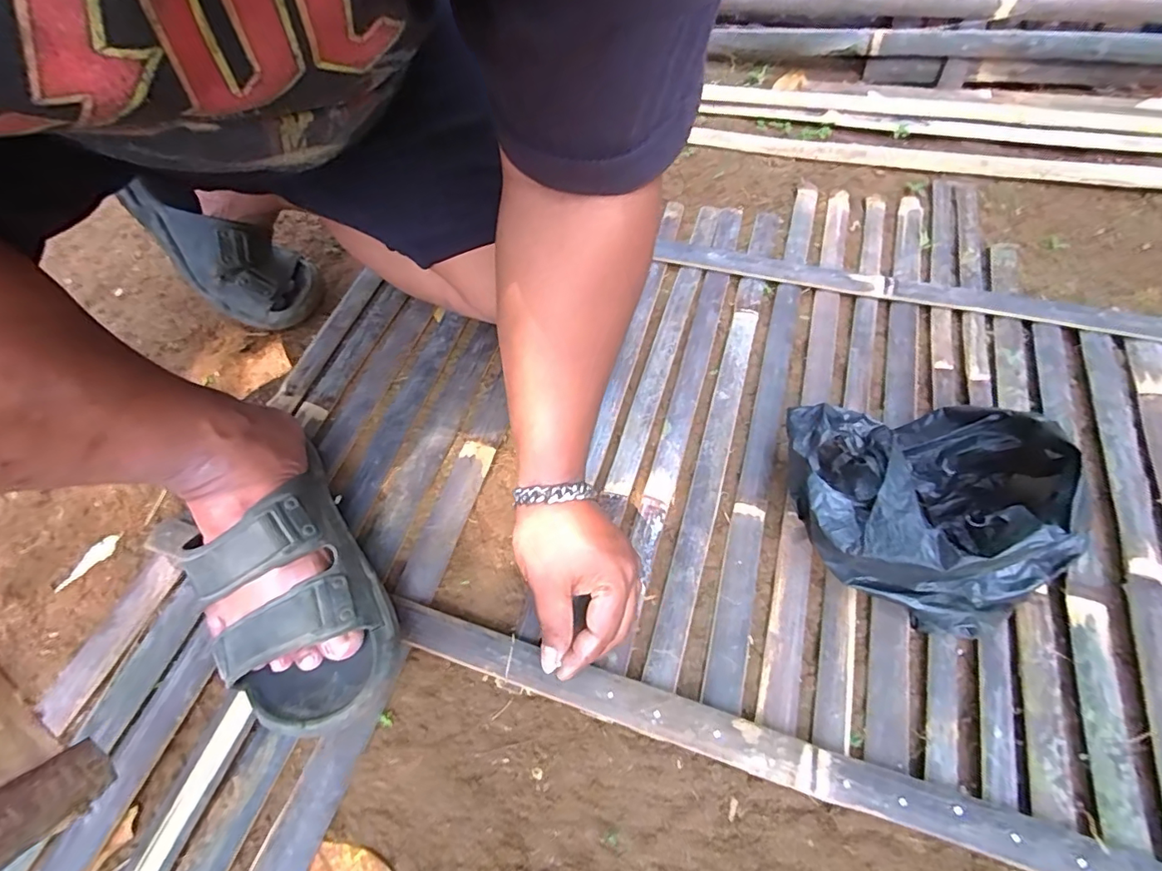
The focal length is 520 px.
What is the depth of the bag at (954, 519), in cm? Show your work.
Edge pixels: (798, 517), (1086, 517)
Actual size: about 21.2 cm
Size in pixels = 1086 - 798 = 288 px
Distance from the camera = focal length * actual size / size in pixels = 520 * 21.2 / 288 = 38.3 cm
